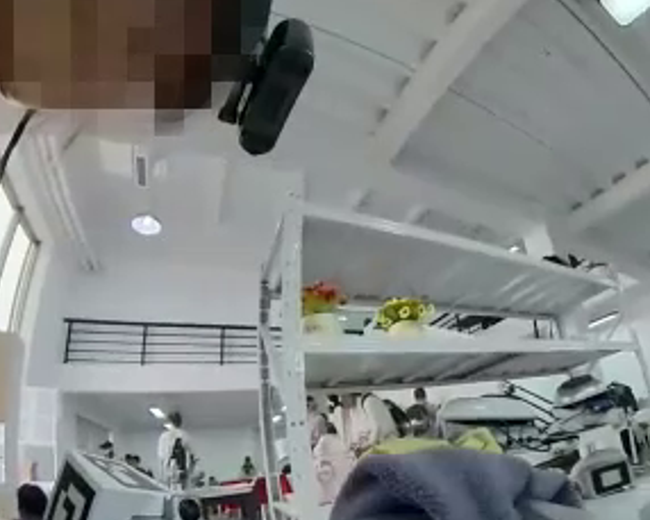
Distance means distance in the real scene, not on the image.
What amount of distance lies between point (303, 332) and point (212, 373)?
6619mm

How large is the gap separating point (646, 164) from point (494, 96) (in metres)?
1.54

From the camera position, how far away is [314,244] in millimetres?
1285

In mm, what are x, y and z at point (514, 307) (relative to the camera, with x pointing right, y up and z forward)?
(1175, -278, 1941)

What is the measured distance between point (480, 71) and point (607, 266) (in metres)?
1.46

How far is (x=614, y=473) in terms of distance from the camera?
3.648 ft

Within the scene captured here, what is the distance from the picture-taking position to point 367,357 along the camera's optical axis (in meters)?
1.09

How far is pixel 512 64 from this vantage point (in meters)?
1.68

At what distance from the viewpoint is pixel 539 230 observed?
8.006ft

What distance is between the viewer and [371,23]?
1644 mm

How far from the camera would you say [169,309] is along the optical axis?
7.20 metres

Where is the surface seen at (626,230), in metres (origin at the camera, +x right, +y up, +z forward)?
(3.200, 0.505, 2.847)

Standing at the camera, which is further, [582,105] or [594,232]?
[594,232]

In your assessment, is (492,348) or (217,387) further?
(217,387)

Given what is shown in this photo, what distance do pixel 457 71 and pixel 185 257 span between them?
715.4 centimetres

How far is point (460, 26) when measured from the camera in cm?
145.3

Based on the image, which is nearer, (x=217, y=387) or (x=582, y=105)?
(x=582, y=105)

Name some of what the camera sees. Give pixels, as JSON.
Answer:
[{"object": "cloth", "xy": [446, 512]}]
